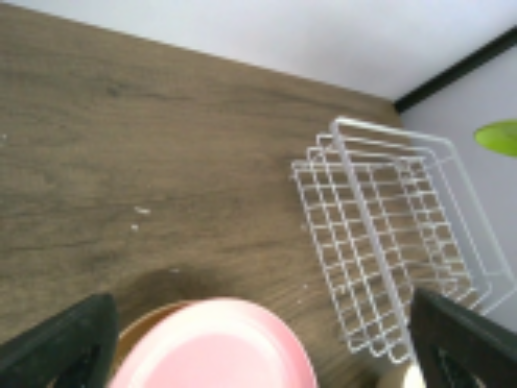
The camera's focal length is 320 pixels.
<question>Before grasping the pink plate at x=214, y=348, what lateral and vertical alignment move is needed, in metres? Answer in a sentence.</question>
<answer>Move the gripper 0.044 meters left and 0.175 meters down.</answer>
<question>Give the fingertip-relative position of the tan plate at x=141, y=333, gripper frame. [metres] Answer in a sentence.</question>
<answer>That's 0.100 meters left, 0.141 meters down and 0.117 meters forward.</answer>
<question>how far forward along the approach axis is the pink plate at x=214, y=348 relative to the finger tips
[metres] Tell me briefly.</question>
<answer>About 0.131 meters.</answer>
